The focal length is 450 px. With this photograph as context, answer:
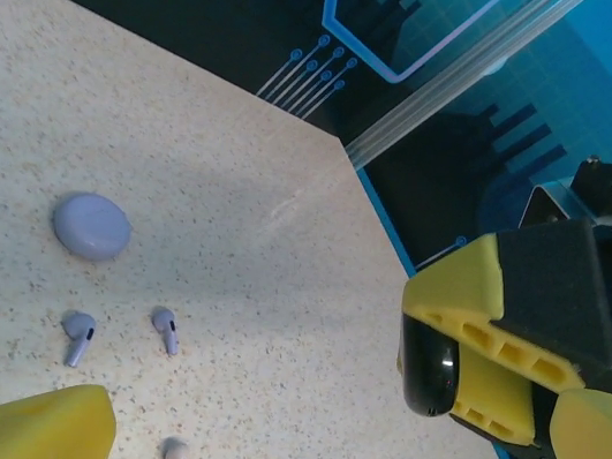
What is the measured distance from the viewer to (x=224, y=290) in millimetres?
395

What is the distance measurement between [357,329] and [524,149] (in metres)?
0.429

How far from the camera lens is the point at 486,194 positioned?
744mm

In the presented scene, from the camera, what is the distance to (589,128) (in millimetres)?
662

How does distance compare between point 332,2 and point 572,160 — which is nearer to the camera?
point 332,2

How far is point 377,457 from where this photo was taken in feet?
1.386

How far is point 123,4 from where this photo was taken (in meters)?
0.485

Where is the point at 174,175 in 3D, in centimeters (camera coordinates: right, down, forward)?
(-12.4, -5.0, 43.0)

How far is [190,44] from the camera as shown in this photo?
55.8 centimetres

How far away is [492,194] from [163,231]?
1.853 feet

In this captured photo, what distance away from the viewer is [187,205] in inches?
16.57

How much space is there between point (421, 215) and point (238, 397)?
56.1 cm

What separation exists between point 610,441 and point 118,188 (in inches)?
14.37

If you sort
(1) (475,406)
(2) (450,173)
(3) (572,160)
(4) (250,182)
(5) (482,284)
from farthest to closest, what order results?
(2) (450,173) > (3) (572,160) > (4) (250,182) > (1) (475,406) > (5) (482,284)

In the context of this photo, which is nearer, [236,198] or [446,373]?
[446,373]

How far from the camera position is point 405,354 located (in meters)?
0.164

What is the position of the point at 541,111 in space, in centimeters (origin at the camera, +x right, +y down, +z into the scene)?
(37.7, -19.0, 70.7)

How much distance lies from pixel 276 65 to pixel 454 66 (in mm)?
331

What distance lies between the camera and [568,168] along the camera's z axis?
674 mm

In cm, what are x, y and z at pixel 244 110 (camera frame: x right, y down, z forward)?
(-8.3, -16.2, 62.0)

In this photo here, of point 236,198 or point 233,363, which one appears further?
point 236,198

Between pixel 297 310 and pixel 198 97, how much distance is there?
0.282m

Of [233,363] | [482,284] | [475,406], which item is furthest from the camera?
[233,363]
